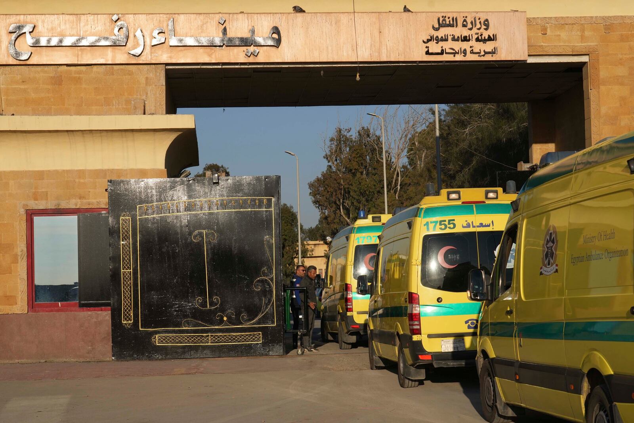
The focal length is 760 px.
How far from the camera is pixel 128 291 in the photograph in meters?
14.8

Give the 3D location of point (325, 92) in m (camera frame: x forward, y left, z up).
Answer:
(19.44, -0.21, 3.02)

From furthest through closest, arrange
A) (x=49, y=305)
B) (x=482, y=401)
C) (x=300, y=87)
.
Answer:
(x=300, y=87) → (x=49, y=305) → (x=482, y=401)

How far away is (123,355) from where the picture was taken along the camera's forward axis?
14.6 metres

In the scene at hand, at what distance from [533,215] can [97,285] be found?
10688 millimetres

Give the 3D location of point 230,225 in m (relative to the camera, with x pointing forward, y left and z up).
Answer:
(14.91, 1.70, -0.28)

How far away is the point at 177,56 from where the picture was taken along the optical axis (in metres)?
16.3

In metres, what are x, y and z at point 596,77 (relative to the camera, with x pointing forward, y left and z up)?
(17.05, -6.25, 2.98)

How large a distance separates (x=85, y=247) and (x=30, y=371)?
2.80m

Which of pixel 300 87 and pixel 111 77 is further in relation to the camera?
pixel 300 87

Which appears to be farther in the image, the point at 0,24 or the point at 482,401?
the point at 0,24

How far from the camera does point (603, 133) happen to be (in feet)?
55.1

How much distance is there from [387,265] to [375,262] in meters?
1.14

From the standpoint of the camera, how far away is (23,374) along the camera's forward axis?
13258 mm

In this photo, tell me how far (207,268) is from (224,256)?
400 millimetres

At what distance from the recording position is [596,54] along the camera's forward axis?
17.1 m

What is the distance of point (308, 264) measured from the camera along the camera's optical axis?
3076 inches

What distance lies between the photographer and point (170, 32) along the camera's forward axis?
639 inches

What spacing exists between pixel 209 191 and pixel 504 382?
8.84 m

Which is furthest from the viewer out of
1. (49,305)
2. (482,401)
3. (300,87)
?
(300,87)

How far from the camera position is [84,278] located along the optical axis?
50.1 ft

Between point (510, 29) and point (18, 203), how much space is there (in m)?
11.1

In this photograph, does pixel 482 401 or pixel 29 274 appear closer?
pixel 482 401
